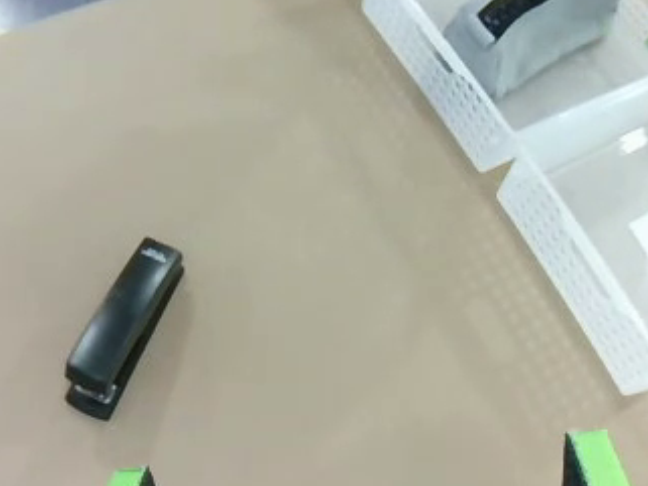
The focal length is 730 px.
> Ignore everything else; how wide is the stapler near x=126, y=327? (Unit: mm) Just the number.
37
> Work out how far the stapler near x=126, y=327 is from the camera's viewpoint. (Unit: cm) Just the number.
43.4
